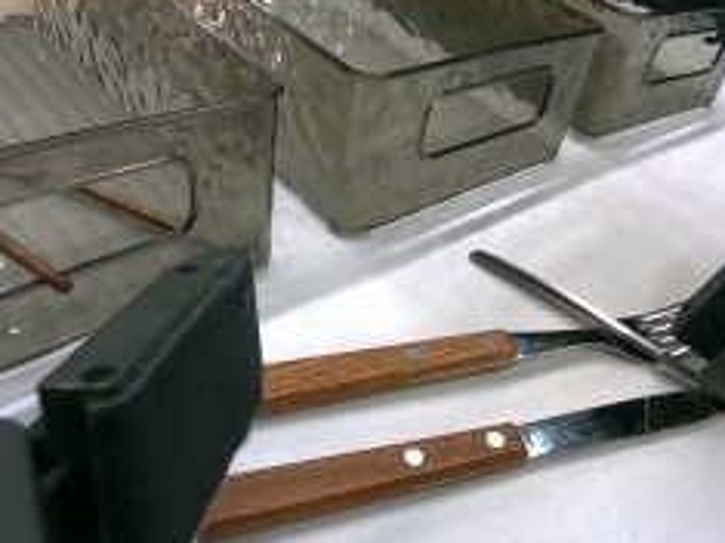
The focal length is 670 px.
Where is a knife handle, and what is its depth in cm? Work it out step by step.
Position in the image: (282, 495)
Edge pixels: (354, 453), (364, 505)
Apparent size = sqrt((364 - 354)^2 + (505 - 453)^2) = 53 px
Physical size ≈ 1.4 cm
Distance from the camera = focal length * physical size / apparent size = 670 * 1.4 / 53 = 17.7 cm
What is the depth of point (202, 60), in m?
0.252
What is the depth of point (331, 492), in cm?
18.7
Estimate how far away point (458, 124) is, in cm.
34.9
